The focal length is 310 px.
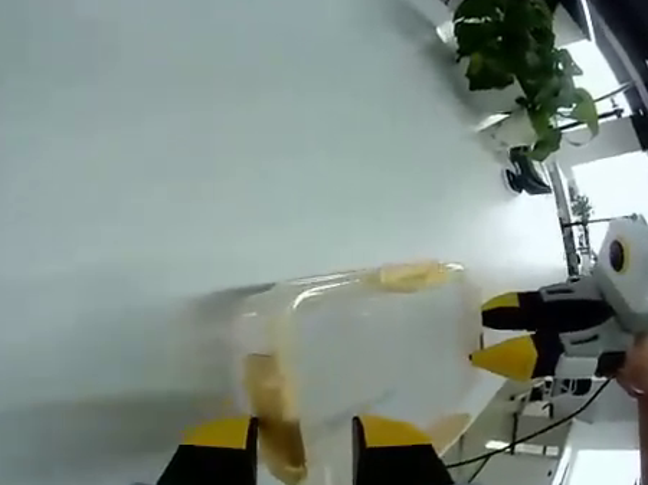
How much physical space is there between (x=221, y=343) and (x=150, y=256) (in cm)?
6.5

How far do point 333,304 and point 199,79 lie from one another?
193 mm

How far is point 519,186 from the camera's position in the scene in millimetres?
616

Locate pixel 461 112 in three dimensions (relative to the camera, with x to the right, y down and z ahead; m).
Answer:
(0.249, -0.243, 0.483)

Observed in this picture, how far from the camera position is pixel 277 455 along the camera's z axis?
9.9 cm

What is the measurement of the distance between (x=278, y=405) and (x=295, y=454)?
0.85 inches

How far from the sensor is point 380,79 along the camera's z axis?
1.084 feet

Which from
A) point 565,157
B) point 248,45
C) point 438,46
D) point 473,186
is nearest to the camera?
point 248,45

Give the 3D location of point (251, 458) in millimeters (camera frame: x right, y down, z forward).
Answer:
(-23, 66, 75)

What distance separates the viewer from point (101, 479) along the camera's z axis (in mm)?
94

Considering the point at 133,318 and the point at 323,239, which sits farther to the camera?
the point at 323,239

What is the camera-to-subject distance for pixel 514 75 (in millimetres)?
427

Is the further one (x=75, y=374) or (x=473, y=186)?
(x=473, y=186)

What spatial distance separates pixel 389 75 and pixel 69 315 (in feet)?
1.331

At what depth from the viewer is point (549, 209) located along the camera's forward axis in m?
0.967

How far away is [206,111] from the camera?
0.186 meters

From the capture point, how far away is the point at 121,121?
148 millimetres

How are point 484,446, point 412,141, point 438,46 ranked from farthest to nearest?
point 484,446 → point 438,46 → point 412,141

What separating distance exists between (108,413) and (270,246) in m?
0.144

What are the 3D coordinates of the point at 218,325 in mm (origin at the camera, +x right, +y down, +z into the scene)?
(-62, 48, 165)

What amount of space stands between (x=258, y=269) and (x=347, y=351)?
9.0cm

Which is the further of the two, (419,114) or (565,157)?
(565,157)

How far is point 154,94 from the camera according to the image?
163mm
